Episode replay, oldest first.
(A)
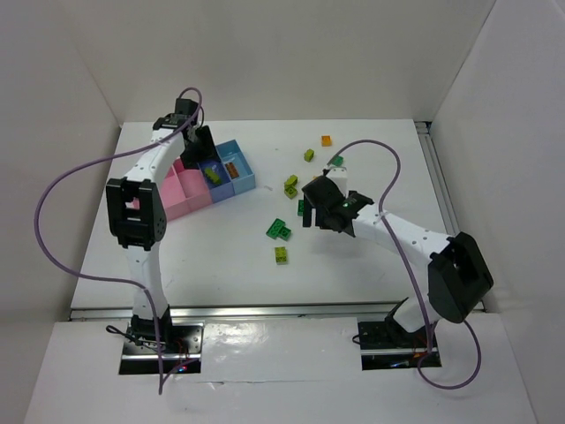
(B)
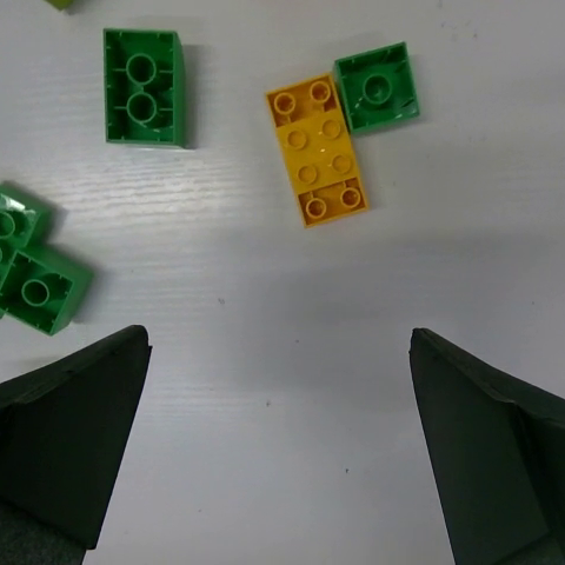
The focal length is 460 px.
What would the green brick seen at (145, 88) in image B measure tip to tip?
0.047 metres.
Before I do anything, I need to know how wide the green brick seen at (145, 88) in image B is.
0.034 metres.
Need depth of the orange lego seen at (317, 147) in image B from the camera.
0.208 metres.
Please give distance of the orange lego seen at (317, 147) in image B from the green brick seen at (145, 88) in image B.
0.080 metres.
